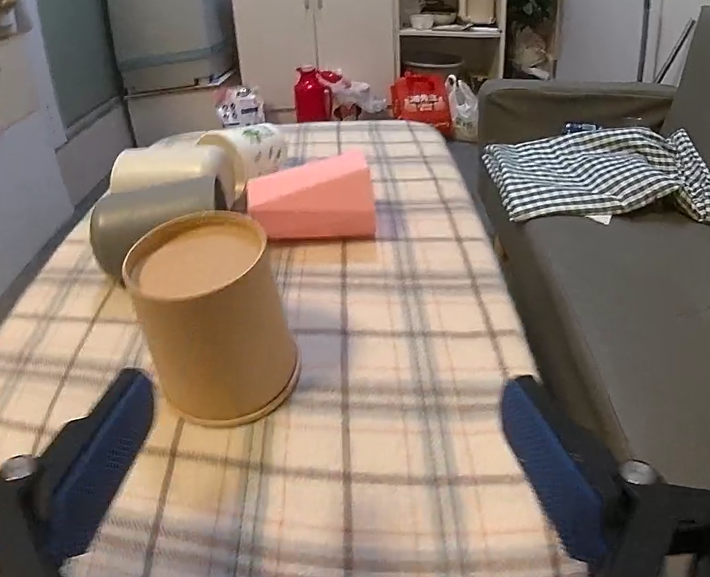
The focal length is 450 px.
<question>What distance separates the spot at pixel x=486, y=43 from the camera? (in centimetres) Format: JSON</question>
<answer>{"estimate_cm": 184}</answer>
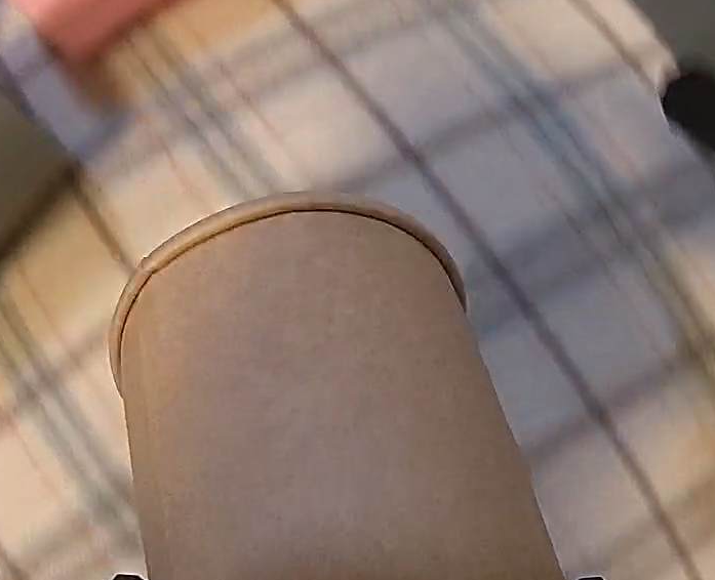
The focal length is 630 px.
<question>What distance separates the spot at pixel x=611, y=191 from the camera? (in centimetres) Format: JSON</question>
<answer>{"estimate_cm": 20}</answer>
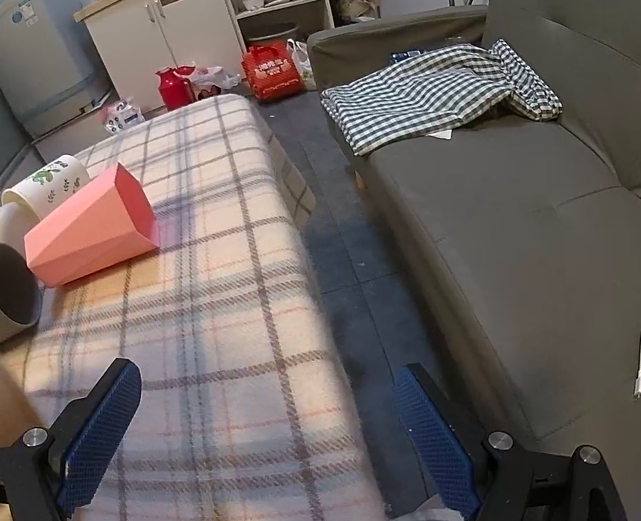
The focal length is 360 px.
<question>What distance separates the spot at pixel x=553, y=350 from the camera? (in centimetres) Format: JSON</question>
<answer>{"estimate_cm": 35}</answer>
